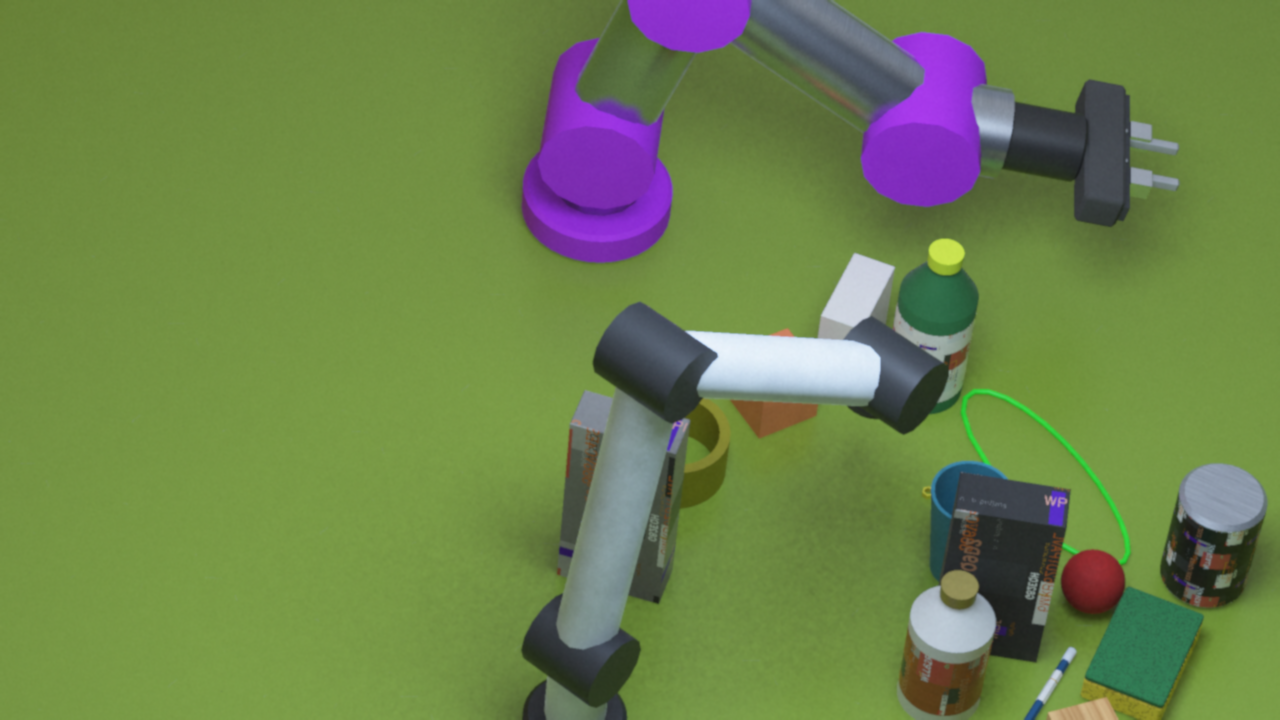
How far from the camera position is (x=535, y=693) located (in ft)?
11.330

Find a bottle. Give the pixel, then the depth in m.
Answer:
(946,650), 3.428 m

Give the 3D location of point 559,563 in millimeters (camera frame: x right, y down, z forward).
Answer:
(-67, 170, 3568)

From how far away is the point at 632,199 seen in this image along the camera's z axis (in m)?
3.765

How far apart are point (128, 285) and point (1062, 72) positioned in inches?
35.87

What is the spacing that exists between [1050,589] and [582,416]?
40.9 centimetres

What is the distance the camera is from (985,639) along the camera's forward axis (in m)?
3.436

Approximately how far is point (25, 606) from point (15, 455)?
0.536ft

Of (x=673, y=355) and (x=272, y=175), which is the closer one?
(x=673, y=355)

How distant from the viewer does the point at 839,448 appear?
369.4 cm

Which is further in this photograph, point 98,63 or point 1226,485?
point 98,63

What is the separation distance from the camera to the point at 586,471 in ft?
11.387

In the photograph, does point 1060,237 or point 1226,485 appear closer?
point 1226,485

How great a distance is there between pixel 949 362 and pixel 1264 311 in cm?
33.6

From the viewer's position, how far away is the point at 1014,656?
3.550 meters

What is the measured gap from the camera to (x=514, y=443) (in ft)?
12.051

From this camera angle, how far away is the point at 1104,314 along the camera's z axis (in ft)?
12.531

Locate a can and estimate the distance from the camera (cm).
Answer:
(1213,535), 352.8 cm

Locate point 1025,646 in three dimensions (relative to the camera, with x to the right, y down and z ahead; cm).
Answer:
(32.0, 23.8, 353.8)
